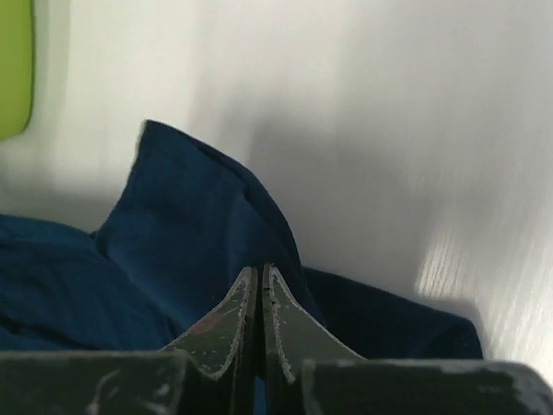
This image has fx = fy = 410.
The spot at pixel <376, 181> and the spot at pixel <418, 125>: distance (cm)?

3.8

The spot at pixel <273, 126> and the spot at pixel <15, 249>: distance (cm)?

33.4

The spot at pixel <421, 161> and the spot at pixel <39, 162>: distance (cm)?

40.0

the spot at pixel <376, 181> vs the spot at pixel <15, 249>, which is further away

spot at pixel <15, 249>

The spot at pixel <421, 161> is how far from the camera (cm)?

22.2

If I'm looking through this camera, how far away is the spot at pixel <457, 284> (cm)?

21.7

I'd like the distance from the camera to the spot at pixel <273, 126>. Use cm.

27.0

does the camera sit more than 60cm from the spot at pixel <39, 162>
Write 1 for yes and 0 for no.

0

